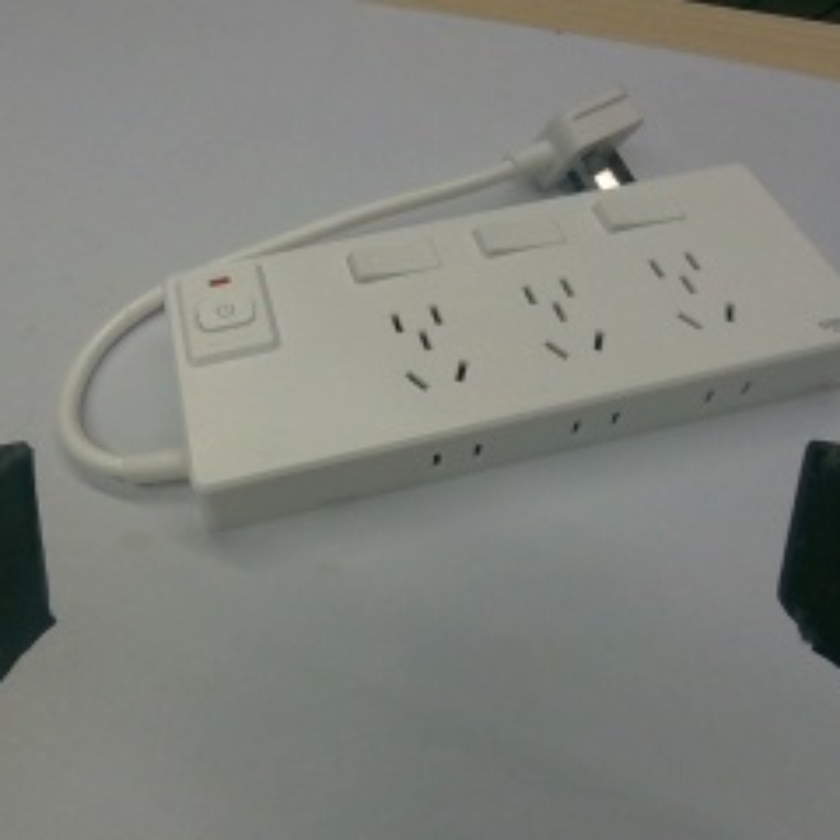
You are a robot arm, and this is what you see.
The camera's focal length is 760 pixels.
> Sanity check: how long is the power strip really (mm)? Return JSON.
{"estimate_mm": 211}
